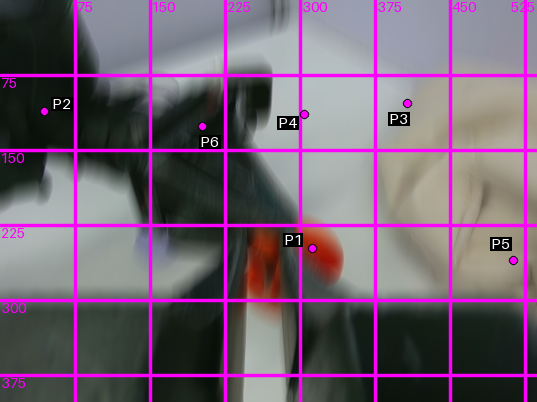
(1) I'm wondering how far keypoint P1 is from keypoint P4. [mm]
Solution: about 380 millimetres
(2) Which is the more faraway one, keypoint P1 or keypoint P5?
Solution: keypoint P5
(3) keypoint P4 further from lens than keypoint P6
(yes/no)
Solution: yes
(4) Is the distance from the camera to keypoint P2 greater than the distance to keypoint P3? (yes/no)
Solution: no
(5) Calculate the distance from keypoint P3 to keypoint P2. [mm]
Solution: about 484 millimetres
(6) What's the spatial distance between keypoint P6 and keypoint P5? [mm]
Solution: about 267 millimetres
